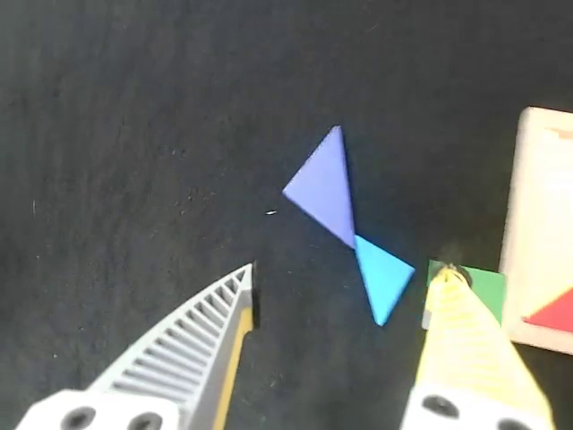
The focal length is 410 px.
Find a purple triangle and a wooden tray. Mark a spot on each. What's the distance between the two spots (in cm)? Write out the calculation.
Purple triangle: at (324, 184), depth ~ 21.7 cm
Wooden tray: at (534, 179), depth ~ 21.0 cm
Gap across the image ~ 10.7 cm
Depth gap = 21.7 - 21.0 = 0.7 cm
Straight-line distance = sqrt(gap across the image**2 + depth gap**2) = sqrt(10.7**2 + 0.7**2) = 10.7 cm
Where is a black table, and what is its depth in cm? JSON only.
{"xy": [135, 107], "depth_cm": 23.5}
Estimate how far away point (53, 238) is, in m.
0.232
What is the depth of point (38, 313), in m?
0.229
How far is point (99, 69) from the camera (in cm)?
23.9
